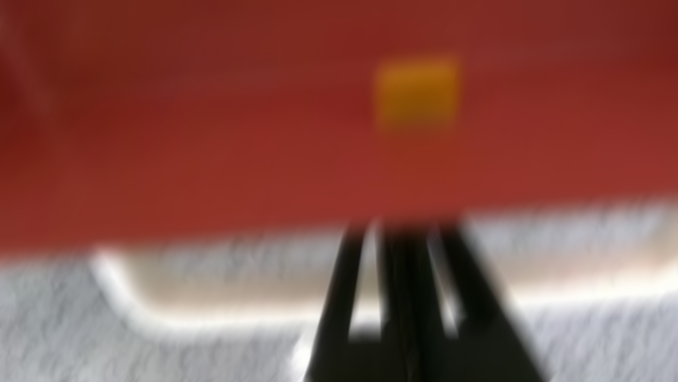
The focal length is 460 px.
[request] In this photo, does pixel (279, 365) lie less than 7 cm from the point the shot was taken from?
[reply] No
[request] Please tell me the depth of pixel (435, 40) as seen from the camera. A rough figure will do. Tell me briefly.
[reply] Looks like 11 cm.
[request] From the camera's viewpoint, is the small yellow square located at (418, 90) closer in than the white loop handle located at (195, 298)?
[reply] Yes
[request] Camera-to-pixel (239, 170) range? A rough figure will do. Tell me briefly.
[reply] I'd estimate 8 cm.
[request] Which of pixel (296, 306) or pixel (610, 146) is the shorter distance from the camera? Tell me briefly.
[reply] Pixel (610, 146), it seems.
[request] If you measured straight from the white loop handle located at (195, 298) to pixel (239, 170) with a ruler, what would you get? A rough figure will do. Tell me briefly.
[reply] It comes to 6 cm.
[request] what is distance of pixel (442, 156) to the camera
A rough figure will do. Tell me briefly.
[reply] 7 cm.
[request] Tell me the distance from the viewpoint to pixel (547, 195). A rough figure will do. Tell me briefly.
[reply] Roughly 6 cm from the viewpoint.
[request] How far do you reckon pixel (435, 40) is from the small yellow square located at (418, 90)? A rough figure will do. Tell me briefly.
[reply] It's about 4 cm.
